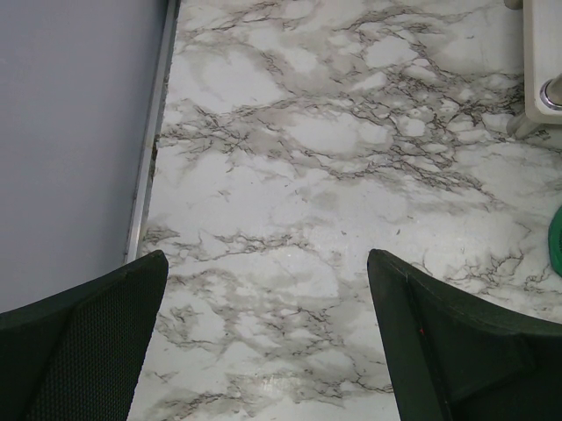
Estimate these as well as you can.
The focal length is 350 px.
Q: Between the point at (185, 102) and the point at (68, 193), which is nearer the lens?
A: The point at (68, 193), I think.
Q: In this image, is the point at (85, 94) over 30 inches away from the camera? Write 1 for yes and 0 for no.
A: 0
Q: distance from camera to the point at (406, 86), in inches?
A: I'd say 15.1 inches.
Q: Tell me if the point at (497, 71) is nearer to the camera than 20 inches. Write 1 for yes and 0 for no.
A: 1
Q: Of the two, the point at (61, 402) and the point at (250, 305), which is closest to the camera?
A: Looks like the point at (61, 402).
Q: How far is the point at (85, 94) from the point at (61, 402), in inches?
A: They're about 12.9 inches apart.
